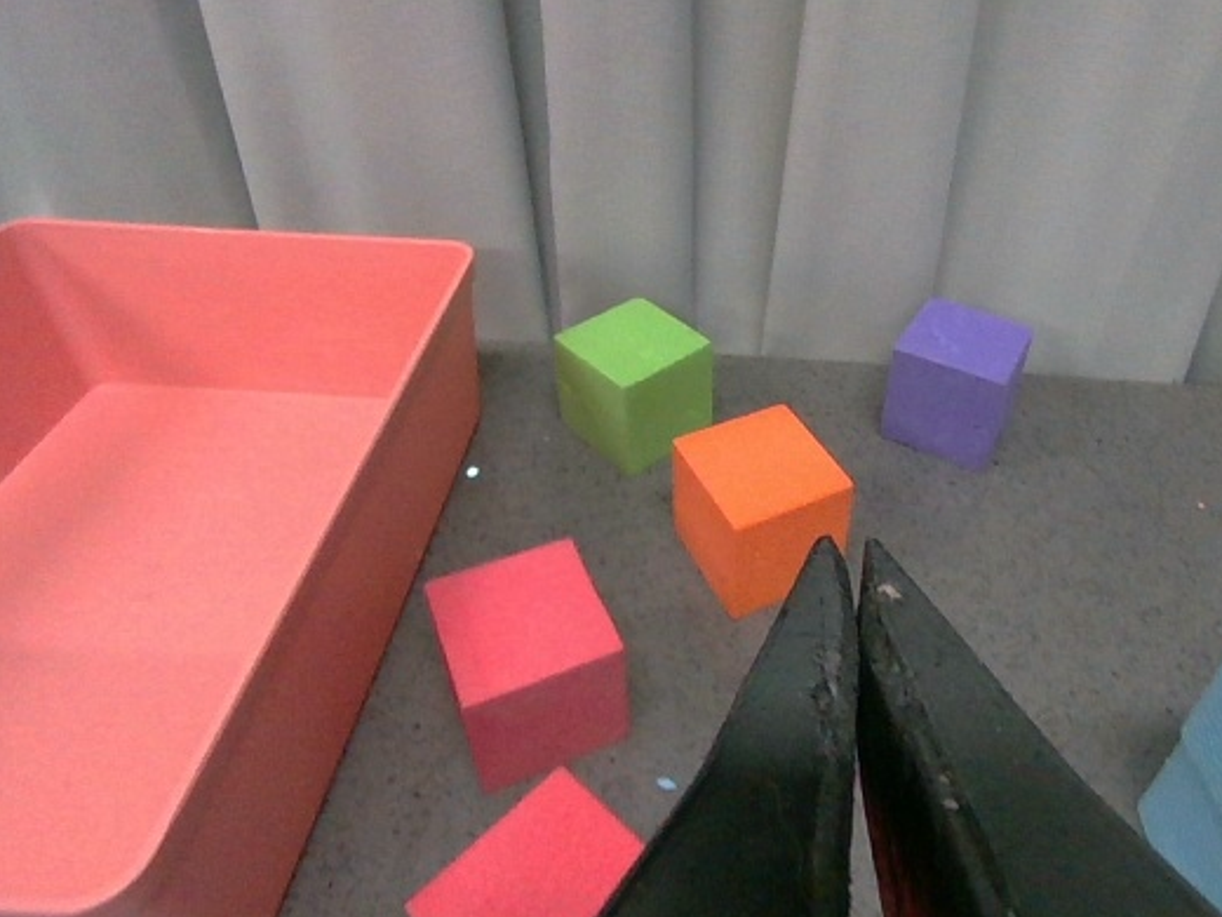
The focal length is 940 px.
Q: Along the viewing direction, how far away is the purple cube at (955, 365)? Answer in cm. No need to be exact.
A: 49 centimetres
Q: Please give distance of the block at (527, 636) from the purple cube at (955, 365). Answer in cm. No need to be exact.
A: 26 centimetres
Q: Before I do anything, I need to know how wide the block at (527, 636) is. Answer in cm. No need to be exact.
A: 6 centimetres
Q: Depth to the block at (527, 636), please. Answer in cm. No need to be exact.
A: 34 centimetres
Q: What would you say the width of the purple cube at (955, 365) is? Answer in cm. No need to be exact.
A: 7 centimetres
